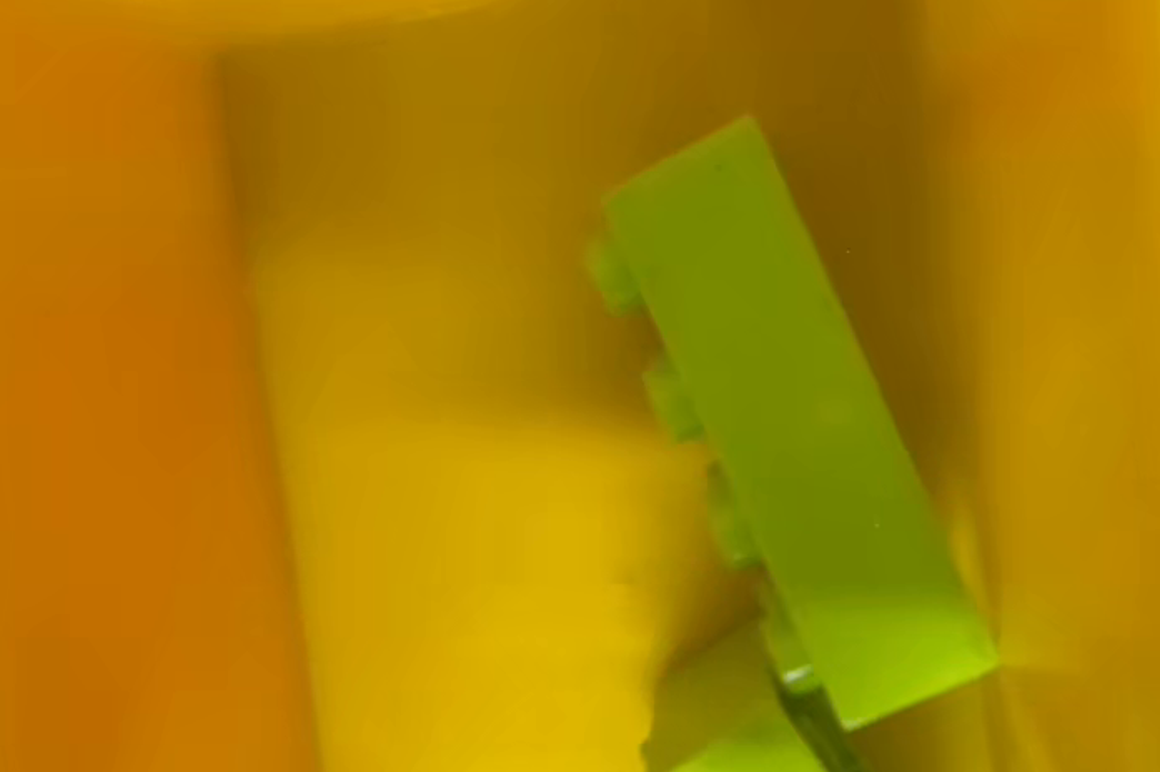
To place the yellow container located at (162, 548) at the green lego located at (761, 381), which direction across the image would it travel, left or right?
[A] left [B] right
B

Is the green lego located at (761, 381) too wide for the fingers, given they open to 0.78 centimetres?
[A] Yes [B] No
A

Relative to where the green lego located at (761, 381) is in the frame, is the yellow container located at (162, 548) up or down?
[A] down [B] up
A

